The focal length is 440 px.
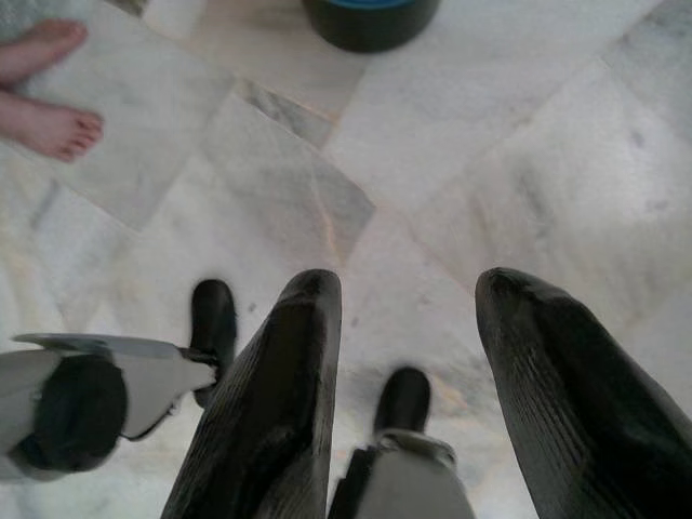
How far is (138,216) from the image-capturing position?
704 millimetres

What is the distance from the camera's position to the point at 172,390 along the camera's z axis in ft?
1.521

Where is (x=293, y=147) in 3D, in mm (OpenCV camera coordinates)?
(-79, -169, 671)

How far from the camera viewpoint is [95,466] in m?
0.326

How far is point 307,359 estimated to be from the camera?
6.3 cm

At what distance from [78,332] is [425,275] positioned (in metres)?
0.566

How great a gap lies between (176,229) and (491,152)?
1.624 ft

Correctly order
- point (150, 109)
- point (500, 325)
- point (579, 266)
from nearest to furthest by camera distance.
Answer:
point (500, 325) → point (579, 266) → point (150, 109)

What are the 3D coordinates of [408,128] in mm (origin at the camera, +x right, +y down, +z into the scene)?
(94, -192, 647)

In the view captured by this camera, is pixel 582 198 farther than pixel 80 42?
No

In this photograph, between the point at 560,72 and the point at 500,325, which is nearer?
the point at 500,325

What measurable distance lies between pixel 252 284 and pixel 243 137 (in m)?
0.231

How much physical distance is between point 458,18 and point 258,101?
12.89 inches

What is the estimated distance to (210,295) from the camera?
0.650 meters

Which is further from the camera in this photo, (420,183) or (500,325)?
(420,183)

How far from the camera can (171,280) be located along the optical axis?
690 millimetres

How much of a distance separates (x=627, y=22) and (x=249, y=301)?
68.4 centimetres

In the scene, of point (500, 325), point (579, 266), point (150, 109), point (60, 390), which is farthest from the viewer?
point (150, 109)

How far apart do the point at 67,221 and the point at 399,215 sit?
55.0 cm

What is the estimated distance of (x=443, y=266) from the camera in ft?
2.057

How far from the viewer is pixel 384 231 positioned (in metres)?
0.642

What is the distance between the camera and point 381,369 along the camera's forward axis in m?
0.629

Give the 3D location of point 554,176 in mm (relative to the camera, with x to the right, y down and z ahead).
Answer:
(298, -115, 618)
